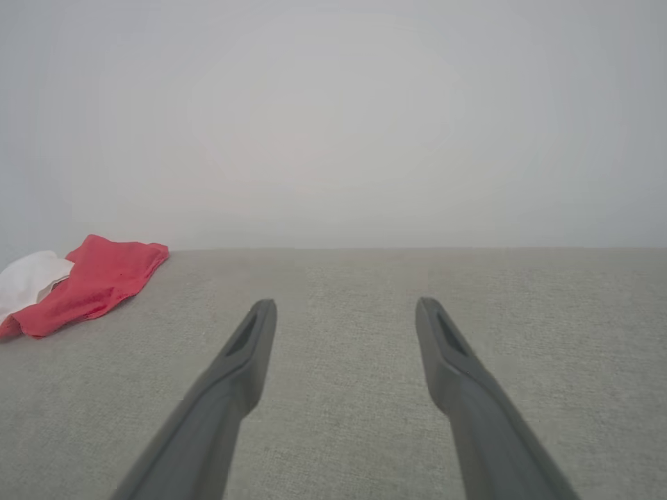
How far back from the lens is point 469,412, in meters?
0.070 meters.
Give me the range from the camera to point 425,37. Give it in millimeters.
433 millimeters.
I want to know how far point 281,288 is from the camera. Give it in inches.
15.4 inches.
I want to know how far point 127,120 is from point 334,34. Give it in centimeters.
41.1 centimeters.
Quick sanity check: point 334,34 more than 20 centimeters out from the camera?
Yes.
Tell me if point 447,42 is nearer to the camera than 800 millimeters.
Yes.
